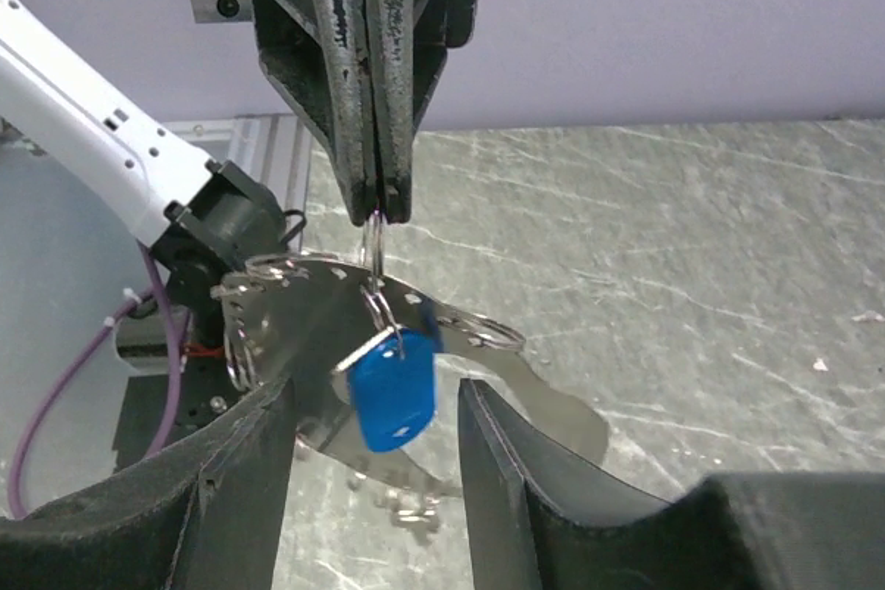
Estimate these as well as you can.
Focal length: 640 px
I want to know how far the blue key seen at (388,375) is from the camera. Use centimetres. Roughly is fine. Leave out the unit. 15
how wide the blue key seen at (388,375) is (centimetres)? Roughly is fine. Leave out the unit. 2
